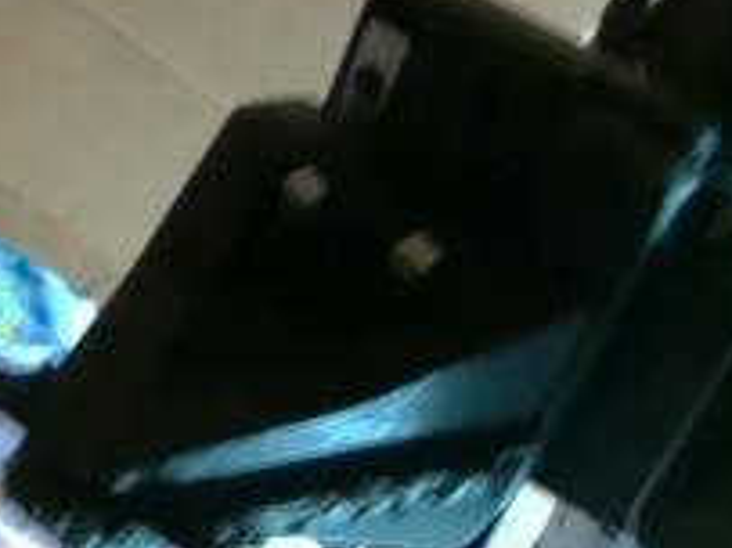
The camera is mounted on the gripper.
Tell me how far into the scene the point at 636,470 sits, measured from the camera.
19.3 cm
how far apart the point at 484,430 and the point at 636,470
3.3 cm
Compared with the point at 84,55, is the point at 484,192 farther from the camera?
nope
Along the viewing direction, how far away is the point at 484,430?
17.5 cm
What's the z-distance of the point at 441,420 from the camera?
16.6 cm
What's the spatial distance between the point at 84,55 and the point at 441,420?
82.6 cm
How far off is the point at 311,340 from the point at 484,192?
4.2 cm
